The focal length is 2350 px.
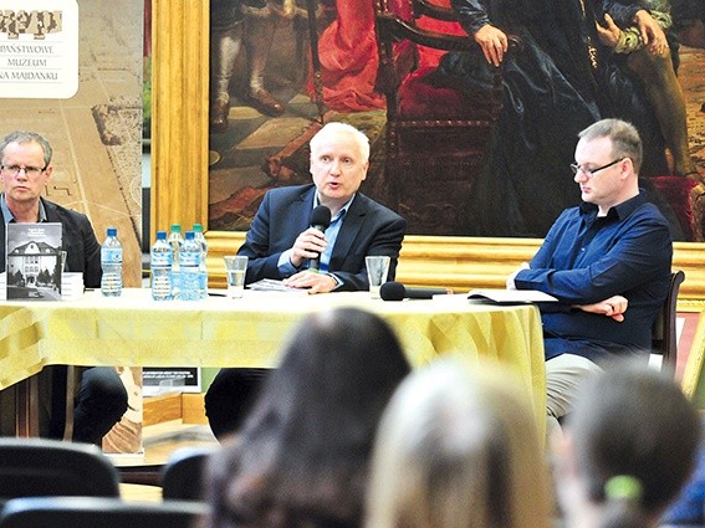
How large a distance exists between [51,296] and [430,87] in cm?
519

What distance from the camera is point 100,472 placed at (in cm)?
448

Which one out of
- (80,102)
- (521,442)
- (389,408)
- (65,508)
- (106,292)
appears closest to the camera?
(521,442)

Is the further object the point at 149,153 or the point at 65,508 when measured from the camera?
the point at 149,153

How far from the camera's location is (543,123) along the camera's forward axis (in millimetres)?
12861

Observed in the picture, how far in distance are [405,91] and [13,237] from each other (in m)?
5.29

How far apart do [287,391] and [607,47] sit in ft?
31.7

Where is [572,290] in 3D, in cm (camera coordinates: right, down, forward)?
(84, 10, 901)

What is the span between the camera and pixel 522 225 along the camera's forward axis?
12968mm

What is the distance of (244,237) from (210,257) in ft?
0.73

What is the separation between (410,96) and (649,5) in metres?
1.44

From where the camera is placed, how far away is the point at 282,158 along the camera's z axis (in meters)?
13.4

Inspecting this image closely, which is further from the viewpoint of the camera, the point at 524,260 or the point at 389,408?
the point at 524,260

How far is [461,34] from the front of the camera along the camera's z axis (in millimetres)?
12940

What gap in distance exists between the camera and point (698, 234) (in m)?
12.6

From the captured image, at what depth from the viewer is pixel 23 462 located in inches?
179

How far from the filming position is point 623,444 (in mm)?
2795

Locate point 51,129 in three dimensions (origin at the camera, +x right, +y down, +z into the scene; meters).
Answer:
(-1.49, -0.66, 11.62)

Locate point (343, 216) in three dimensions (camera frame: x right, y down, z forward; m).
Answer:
(-0.04, -0.19, 9.65)

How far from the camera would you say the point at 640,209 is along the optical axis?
933cm

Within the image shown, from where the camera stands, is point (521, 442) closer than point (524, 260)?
Yes

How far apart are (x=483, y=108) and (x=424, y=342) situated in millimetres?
5168

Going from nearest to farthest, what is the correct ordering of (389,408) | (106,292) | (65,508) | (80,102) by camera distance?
(389,408)
(65,508)
(106,292)
(80,102)
